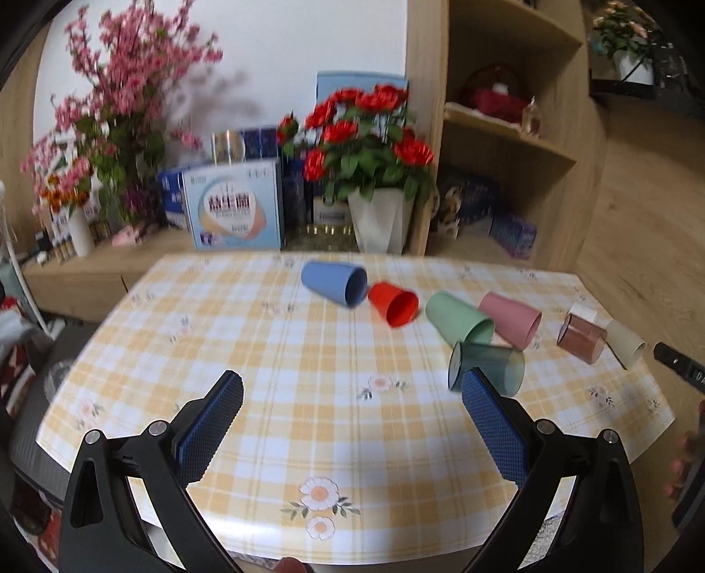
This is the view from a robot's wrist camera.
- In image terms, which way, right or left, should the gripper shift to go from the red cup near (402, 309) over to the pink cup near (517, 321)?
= right
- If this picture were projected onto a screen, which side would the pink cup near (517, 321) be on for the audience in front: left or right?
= right
